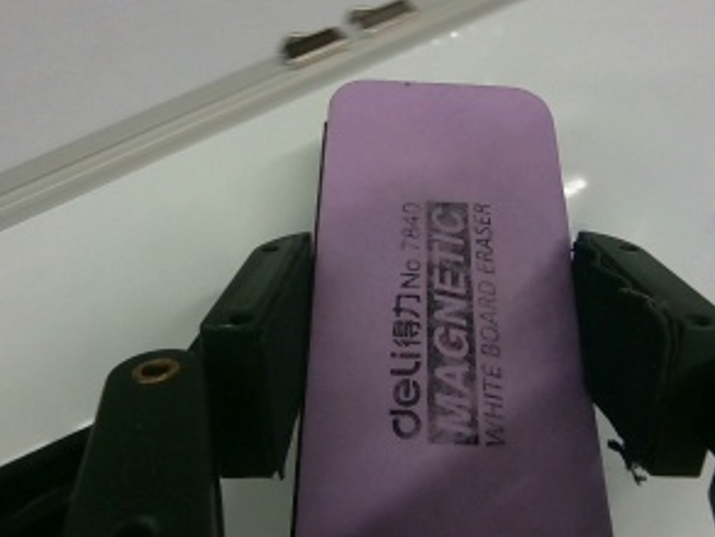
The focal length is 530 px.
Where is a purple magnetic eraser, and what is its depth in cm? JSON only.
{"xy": [452, 460], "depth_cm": 7.8}
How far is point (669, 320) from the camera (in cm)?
6.8
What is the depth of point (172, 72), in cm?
17.5
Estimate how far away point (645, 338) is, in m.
0.071
